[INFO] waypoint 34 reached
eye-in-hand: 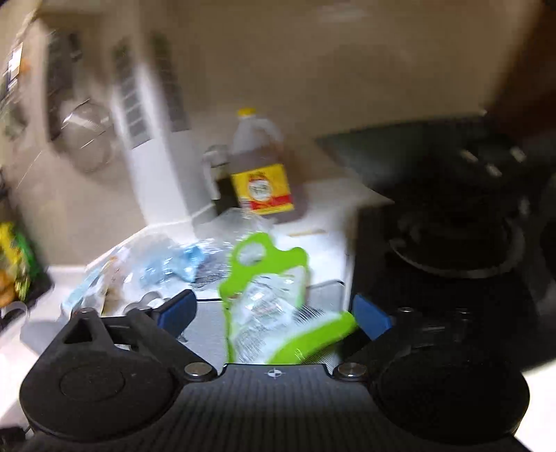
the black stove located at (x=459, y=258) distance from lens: 9.3 inches
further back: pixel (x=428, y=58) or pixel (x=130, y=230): pixel (x=130, y=230)
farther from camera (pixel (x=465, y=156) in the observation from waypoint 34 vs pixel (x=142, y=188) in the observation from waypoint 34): pixel (x=142, y=188) in the observation from waypoint 34
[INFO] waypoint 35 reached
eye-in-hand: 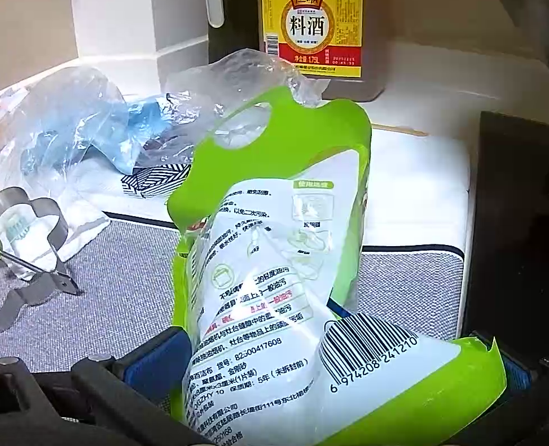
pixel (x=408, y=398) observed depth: 3.2 inches
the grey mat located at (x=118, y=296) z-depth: 7.2 inches
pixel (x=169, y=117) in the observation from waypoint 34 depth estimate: 21.3 inches
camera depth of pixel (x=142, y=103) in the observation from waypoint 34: 19.6 inches
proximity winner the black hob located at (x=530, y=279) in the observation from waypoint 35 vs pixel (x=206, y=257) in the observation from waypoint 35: pixel (x=206, y=257) in the observation from waypoint 35
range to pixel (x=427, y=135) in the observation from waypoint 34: 5.4 inches
